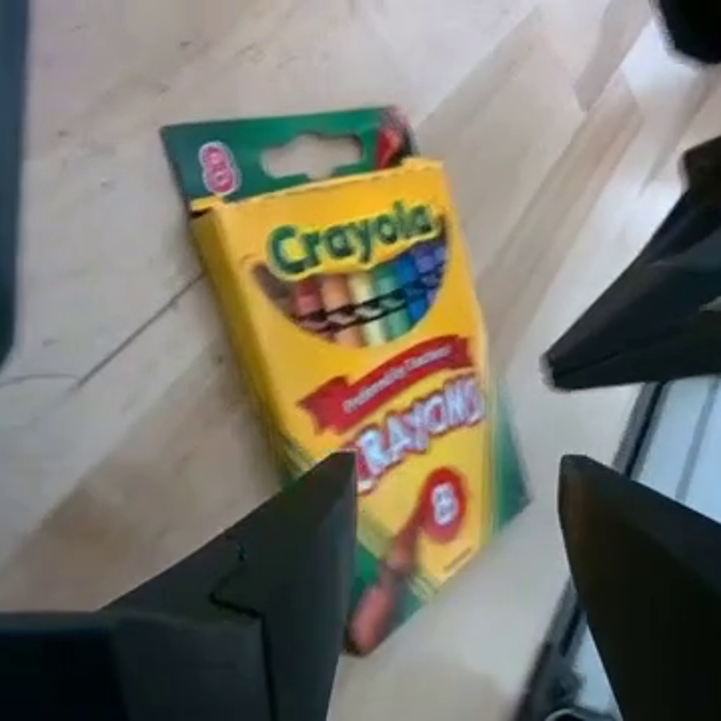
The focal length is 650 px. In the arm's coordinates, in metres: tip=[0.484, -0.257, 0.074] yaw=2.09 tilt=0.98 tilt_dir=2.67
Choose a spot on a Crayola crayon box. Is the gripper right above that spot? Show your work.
Crayola crayon box: at (365, 349)
Where the gripper would land: (287, 473)
Offset right in the image ≈ 0.012 m
Offset up in the image ≈ 0.027 m
Image right, in the arm's axes = (cos(yaw), sin(yaw)) = (cos(2.09), sin(2.09)) = (-0.496, 0.868)
Image up, in the arm's axes = (-sin(yaw), cos(yaw)) = (-0.868, -0.496)
Move = offset right × image right + offset up × image up = 0.012 × (-0.496, 0.868) + 0.027 × (-0.868, -0.496) = (-0.029, -0.003) m
Target = tip + move = (0.484, -0.257) + (-0.029, -0.003) = (0.455, -0.260) m
Length of the move = √((-0.029)² + (-0.003)²) = 0.029 m
Lined up (within 0.02 m)? 0.029 ≥ 0.02, so no
